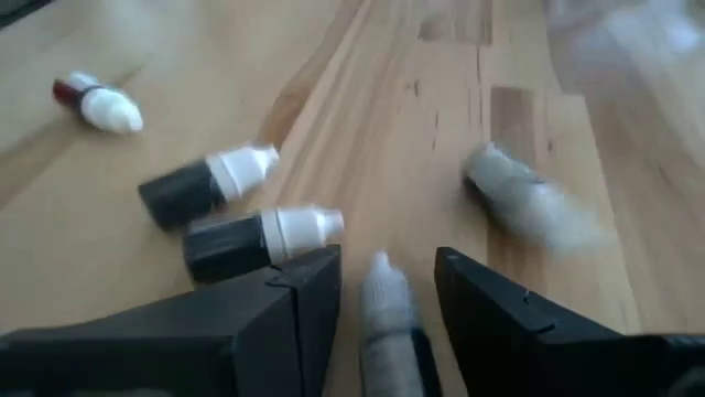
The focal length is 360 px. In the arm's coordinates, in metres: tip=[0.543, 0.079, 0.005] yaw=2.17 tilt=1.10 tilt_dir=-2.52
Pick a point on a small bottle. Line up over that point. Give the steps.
Small bottle: pixel (190, 192)
Where the gripper would land: (393, 263)
Error right in the picture ≈ -0.069 m
Error up in the picture ≈ 0.024 m
Picture right, in the arm's axes = (cos(yaw), sin(yaw)) = (cos(2.17), sin(2.17)) = (-0.564, 0.826)
Picture up, in the arm's axes = (-sin(yaw), cos(yaw)) = (-0.826, -0.564)
Move = error right · picture right + error up · picture up = -0.069 · (-0.564, 0.826) + 0.024 · (-0.826, -0.564) = (0.019, -0.071) m
New position = tip + move = (0.543, 0.079) + (0.019, -0.071) = (0.562, 0.008) m
Distance to move = √(0.019² + (-0.071)²) = 0.073 m
Lined up already (within 0.02 m)? 0.073 ≥ 0.02, so no
